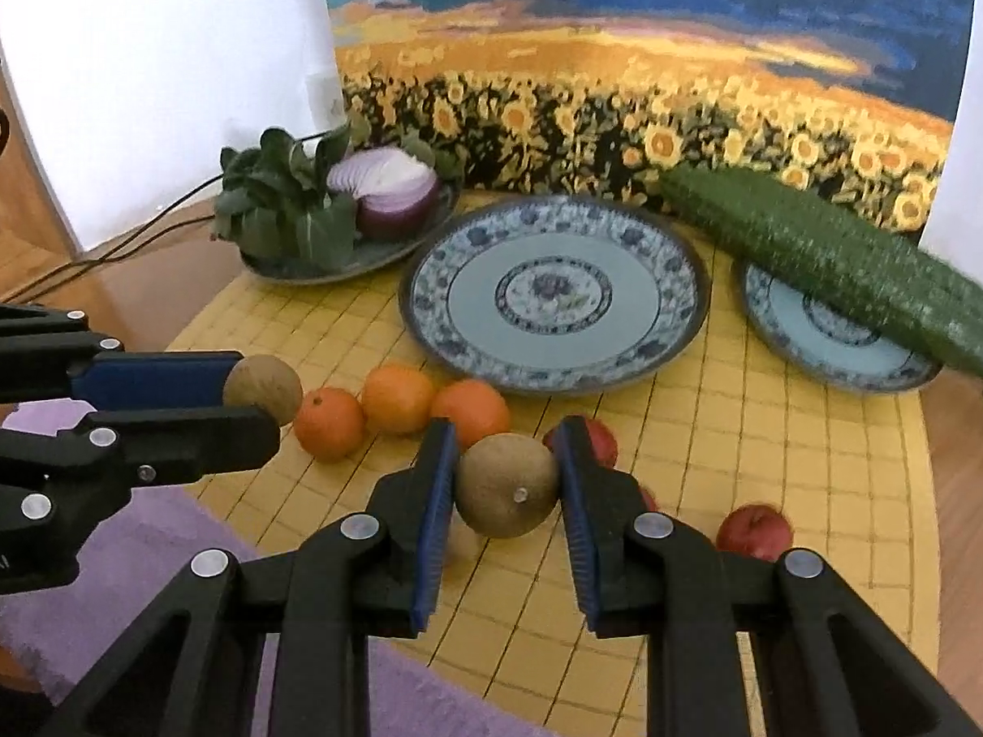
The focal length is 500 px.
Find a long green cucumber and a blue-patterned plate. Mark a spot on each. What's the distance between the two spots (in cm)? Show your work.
Long green cucumber: at (894, 254), depth: about 22.5 cm
Blue-patterned plate: at (559, 295), depth: about 28.8 cm
Difference across the image: about 19.5 cm
Depth difference = 28.8 - 22.5 = 6.3 cm
Straight-line distance = sqrt(difference across the image^2 + depth difference^2) = sqrt(19.5^2 + 6.3^2) = 20.5 cm
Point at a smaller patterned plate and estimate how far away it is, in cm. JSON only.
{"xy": [834, 349], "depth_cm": 23.4}
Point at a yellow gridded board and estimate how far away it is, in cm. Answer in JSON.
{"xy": [731, 426], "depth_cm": 21.4}
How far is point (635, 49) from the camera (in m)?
0.29
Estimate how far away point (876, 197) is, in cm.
28.2
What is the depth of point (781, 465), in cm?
19.4
